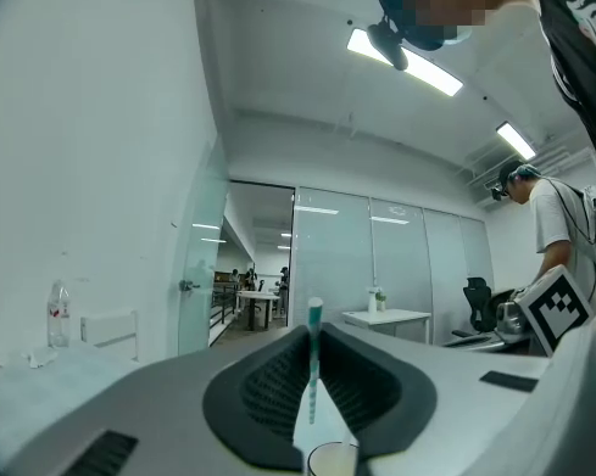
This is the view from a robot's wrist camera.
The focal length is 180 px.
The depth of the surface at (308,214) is 232 centimeters.
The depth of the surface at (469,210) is 314 centimeters.
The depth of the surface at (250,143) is 243 centimeters.
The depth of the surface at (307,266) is 215 centimeters.
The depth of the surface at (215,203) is 179 centimeters.
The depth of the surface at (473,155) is 250 centimeters.
